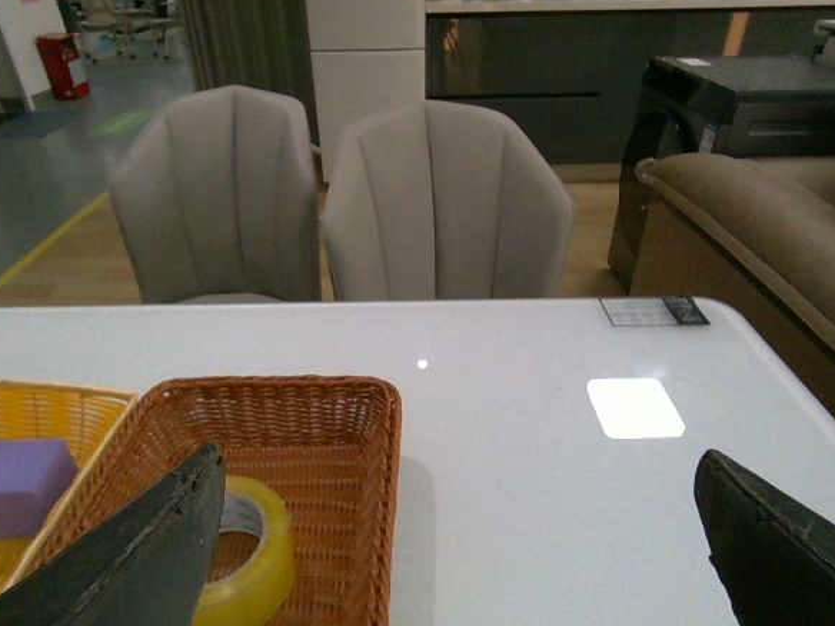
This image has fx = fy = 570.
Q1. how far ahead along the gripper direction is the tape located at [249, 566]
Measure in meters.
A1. The tape located at [249, 566]: 0.172 m.

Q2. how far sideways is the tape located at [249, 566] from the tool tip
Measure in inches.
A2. Roughly 4.6 in left.

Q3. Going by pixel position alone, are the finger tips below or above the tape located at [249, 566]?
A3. The finger tips appear above the tape located at [249, 566] in the frame.

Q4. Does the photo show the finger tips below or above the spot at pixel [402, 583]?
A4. The finger tips appear above the spot at pixel [402, 583] in the photo.

